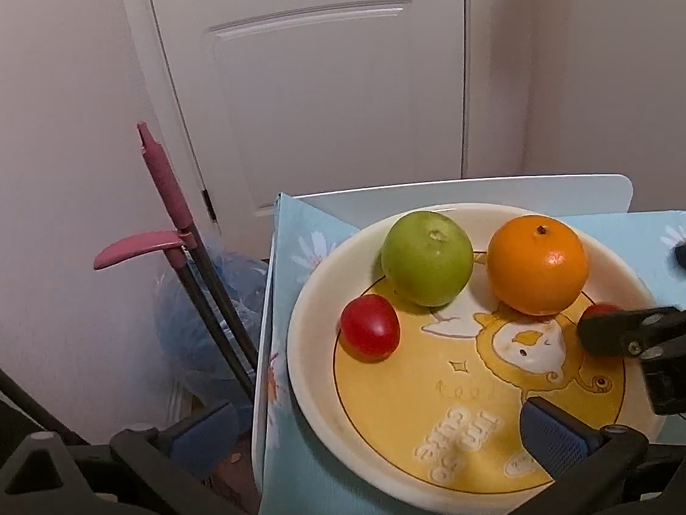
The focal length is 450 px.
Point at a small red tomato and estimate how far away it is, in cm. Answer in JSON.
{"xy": [369, 319], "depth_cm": 23.5}
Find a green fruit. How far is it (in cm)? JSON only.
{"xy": [426, 254], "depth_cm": 23.9}
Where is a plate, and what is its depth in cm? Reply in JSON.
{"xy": [426, 421], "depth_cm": 21.9}
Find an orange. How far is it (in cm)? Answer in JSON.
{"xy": [537, 265], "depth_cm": 23.2}
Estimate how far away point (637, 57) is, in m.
0.61
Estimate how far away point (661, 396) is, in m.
0.11
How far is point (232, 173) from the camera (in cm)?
122.6
